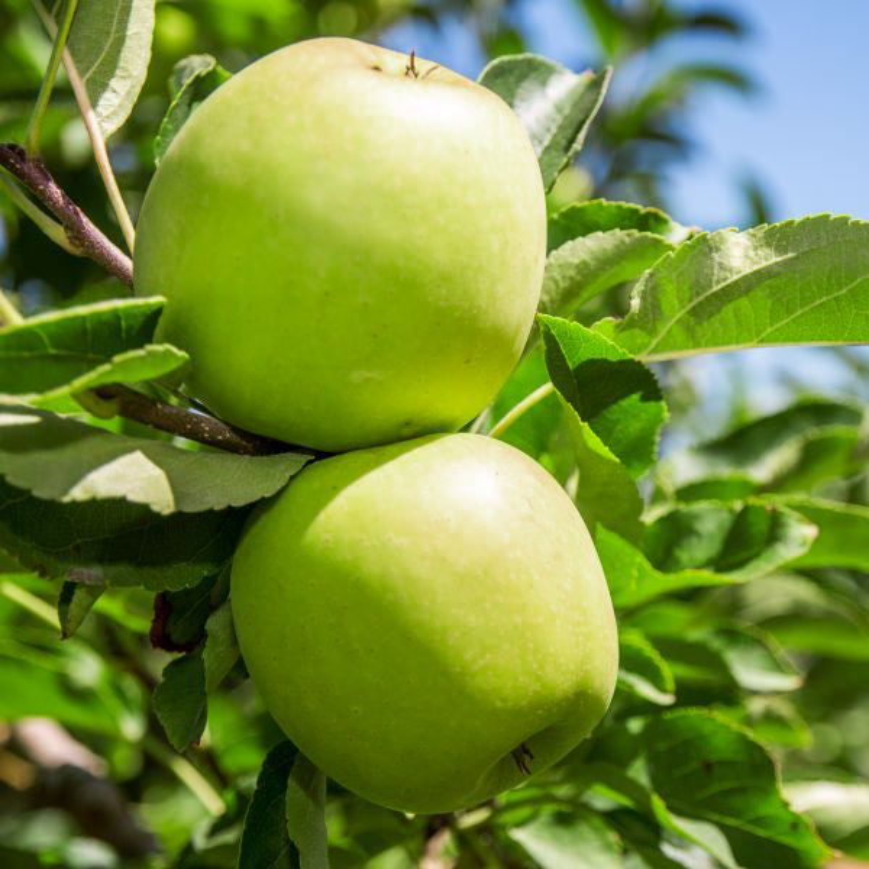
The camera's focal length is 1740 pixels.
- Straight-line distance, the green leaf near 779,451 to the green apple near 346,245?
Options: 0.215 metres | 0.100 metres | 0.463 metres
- 0.215 metres
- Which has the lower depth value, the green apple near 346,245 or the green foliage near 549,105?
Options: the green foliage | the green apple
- the green apple
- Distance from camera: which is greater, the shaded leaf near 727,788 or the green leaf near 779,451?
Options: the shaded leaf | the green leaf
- the green leaf
